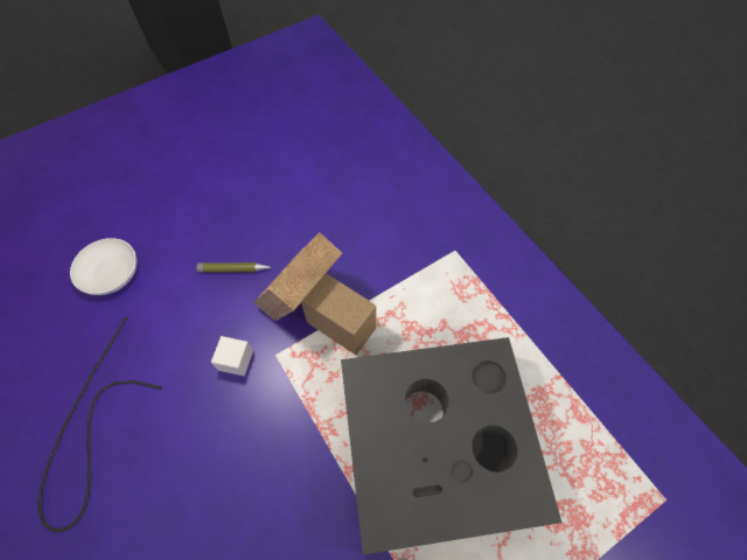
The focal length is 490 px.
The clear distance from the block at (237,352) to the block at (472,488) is 0.13 m.
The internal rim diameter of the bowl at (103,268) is 0.09 m.
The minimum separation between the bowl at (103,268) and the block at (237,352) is 0.18 m.
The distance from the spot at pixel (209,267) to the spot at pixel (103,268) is 0.16 m.
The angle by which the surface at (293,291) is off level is 27°.
